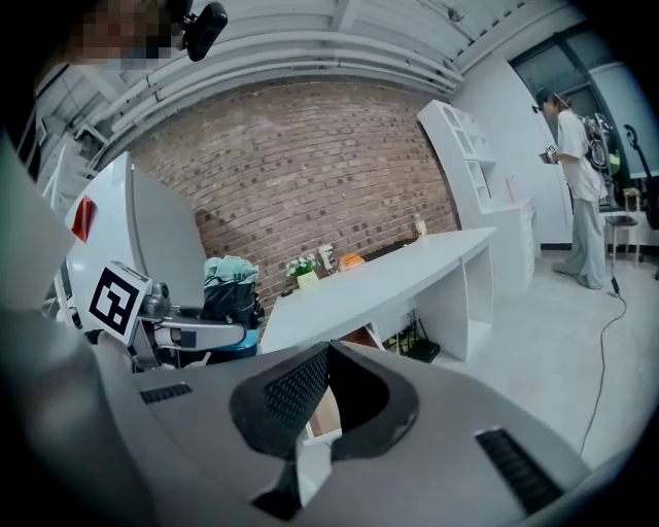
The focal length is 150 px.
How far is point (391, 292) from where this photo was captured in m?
0.449

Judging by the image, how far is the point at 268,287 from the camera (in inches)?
36.73

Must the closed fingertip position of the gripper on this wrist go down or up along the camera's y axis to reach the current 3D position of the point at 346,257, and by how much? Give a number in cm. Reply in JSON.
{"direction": "up", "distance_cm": 9.8}

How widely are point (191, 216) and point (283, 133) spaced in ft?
2.724

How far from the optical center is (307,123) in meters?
0.923

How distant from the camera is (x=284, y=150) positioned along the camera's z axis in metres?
0.904

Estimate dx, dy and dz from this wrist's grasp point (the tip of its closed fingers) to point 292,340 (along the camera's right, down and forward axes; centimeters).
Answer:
(-9.2, 14.7, 27.9)

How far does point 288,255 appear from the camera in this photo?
3.131ft

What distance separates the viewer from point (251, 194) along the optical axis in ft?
2.874

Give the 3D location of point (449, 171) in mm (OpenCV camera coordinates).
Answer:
(1128, -887, 1134)

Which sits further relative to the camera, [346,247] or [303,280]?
[346,247]

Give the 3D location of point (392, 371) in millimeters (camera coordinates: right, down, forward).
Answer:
(31, 52, 65)

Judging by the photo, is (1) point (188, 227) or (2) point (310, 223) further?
(2) point (310, 223)

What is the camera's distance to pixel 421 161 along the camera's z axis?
1181 millimetres

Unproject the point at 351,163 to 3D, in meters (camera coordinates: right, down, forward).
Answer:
(0.156, -0.746, 1.020)

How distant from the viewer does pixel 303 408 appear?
74 mm

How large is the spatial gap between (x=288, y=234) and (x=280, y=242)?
7.3 cm

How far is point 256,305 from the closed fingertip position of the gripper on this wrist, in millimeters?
138

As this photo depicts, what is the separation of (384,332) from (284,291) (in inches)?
30.15

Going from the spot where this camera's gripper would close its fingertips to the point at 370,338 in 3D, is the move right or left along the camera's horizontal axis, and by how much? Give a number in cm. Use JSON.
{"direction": "right", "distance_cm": 14.5}

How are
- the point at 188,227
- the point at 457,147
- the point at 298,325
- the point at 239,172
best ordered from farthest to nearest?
the point at 457,147, the point at 239,172, the point at 188,227, the point at 298,325

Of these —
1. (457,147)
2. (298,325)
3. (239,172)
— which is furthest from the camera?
(457,147)

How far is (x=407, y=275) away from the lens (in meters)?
0.530

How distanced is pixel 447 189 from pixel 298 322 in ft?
5.853

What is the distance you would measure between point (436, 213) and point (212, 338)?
164.9 cm

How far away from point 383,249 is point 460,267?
20.80 inches

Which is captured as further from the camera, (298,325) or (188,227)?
(188,227)
